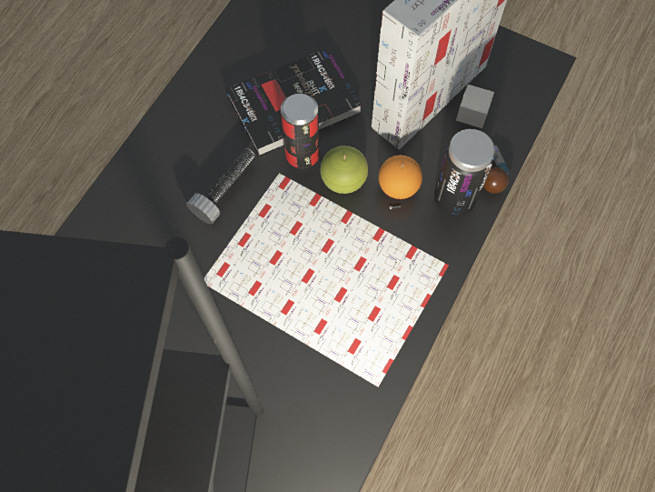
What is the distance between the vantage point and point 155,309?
459 millimetres

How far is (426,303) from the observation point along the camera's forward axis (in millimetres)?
1062

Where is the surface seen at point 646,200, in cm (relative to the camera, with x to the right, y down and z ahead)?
(89.8, -12.8, 206.4)

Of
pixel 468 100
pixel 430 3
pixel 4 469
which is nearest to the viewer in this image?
pixel 4 469

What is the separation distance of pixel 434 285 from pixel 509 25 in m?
1.499

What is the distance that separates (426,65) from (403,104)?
0.072 meters

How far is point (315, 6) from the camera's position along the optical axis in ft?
4.172

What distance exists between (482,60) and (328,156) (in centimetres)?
31.4

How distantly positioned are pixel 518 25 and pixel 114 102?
1266 millimetres

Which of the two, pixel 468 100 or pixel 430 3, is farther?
pixel 468 100

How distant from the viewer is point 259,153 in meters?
1.153

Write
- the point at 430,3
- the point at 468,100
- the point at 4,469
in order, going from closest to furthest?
the point at 4,469, the point at 430,3, the point at 468,100

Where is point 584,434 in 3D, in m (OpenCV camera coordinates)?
(0.636, 0.465, 1.815)

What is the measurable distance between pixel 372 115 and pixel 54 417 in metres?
0.804

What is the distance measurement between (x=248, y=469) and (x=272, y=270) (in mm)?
283

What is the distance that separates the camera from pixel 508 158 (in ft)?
3.787

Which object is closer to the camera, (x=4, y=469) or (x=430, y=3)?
(x=4, y=469)

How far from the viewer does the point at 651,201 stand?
6.767 feet

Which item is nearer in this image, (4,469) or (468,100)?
(4,469)

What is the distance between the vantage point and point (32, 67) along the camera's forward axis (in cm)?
224.6

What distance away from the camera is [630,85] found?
2.214 m

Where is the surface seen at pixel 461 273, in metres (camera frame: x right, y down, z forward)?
(0.198, 0.040, 1.080)

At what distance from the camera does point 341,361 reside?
1.030 m
